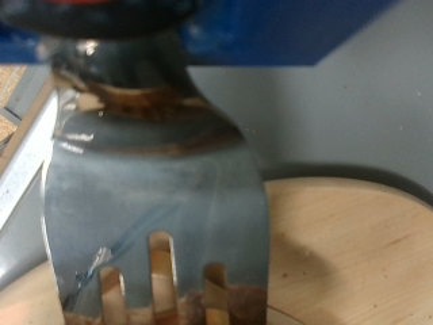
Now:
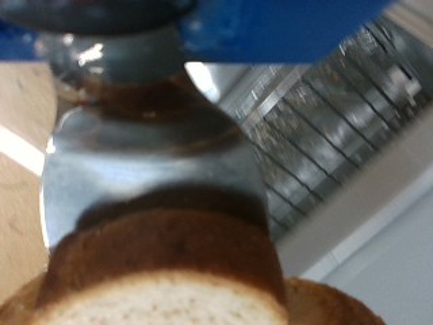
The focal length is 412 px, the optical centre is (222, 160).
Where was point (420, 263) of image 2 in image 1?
out of view
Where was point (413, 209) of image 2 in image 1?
out of view
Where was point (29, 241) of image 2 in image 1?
out of view
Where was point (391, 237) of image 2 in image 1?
out of view
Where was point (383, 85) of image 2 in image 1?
out of view
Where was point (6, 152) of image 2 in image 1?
out of view
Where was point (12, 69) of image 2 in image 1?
out of view
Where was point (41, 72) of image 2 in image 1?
out of view
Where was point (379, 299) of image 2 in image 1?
out of view
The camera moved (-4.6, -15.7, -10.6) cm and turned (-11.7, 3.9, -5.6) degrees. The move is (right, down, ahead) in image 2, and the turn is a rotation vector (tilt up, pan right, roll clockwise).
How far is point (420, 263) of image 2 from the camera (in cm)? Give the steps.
Match in image 1: out of view, so can't triangulate
Depth by eye ≈ 19.6 cm
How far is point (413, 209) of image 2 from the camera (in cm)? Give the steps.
Match in image 1: out of view, so can't triangulate
Depth by eye ≈ 18.1 cm
